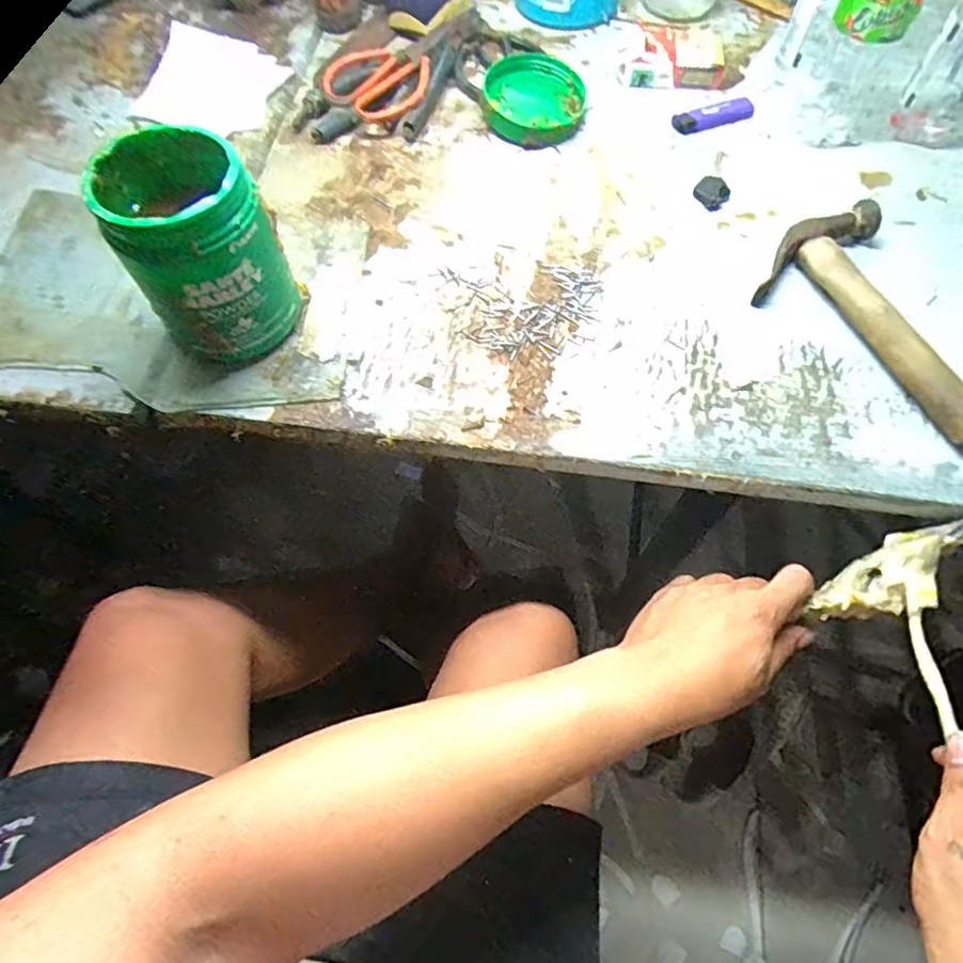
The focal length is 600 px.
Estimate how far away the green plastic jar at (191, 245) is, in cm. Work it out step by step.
Edge pixels: (126, 133), (269, 354)
Real span ≈ 18.1 cm
Span in the image = √((269 − 126)² + (354 − 133)²) = 263 px
Depth = focal length × real span / span in the image = 600 × 18.1 / 263 = 41.3 cm
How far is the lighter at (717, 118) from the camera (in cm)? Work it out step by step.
Edge pixels: (672, 126), (753, 106)
Real span ≈ 7.8 cm
Span in the image = √((753 − 672)² + (126 − 106)²) = 83 px
Depth = focal length × real span / span in the image = 600 × 7.8 / 83 = 56.4 cm
